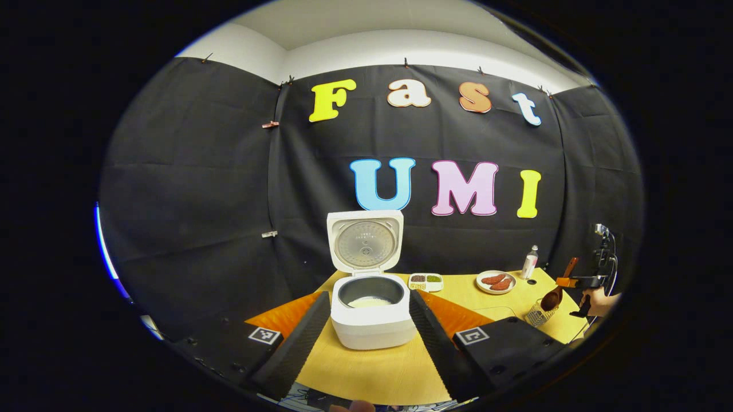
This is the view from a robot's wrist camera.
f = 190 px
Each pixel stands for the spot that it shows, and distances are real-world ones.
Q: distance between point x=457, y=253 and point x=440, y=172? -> 47.6 cm
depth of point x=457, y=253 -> 84.5 cm
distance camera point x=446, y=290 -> 68.5 cm
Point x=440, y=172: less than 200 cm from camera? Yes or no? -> yes
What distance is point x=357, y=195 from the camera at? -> 95.5 cm
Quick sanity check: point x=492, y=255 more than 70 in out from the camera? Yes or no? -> no
